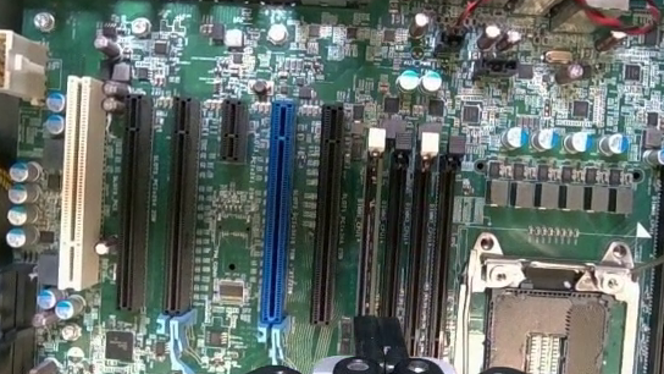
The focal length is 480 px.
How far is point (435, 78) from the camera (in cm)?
19.4
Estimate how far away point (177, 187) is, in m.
0.198
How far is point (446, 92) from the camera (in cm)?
20.2
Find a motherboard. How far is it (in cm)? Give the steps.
Location: (255, 176)
Edge pixels: (14, 226), (660, 185)
Apparent size = sqrt((660 - 14)^2 + (226 - 185)^2) = 647 px
Physical size: about 27.4 cm
Depth = focal length * physical size / apparent size = 480 * 27.4 / 647 = 20.3 cm
